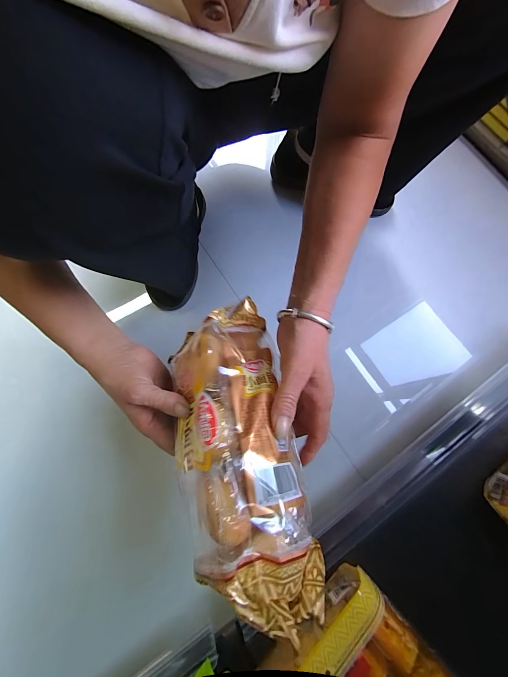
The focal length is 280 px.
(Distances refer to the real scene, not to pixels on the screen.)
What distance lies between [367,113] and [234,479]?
35.0 cm

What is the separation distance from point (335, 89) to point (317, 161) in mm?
63

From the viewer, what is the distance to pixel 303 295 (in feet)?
0.959

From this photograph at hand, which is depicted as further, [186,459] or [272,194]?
[272,194]

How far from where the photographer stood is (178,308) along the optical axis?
531 mm

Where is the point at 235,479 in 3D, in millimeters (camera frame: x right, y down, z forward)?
(-14, 110, 221)

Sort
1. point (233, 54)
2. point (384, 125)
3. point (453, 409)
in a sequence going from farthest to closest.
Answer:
point (453, 409), point (384, 125), point (233, 54)

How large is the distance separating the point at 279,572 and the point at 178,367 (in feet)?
0.651

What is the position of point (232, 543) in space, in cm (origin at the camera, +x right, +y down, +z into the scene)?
(-1.7, 15.8, 22.0)

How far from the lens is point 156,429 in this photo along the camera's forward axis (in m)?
0.313

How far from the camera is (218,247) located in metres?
0.576

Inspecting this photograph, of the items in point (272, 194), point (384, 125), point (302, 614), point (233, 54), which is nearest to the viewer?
point (233, 54)

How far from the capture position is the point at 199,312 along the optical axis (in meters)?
0.538

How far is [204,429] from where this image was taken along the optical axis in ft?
0.814

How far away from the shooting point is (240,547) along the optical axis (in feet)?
0.719

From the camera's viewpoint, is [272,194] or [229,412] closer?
[229,412]

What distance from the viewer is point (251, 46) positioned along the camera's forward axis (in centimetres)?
18.3

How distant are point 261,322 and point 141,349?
0.144m

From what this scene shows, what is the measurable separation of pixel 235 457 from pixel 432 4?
13.70 inches

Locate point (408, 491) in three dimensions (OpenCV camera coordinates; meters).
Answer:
(0.200, 0.199, 0.370)

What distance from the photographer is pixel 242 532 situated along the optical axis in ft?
0.738

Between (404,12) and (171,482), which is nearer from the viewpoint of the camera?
(404,12)

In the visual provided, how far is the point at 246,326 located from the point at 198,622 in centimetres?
38.8
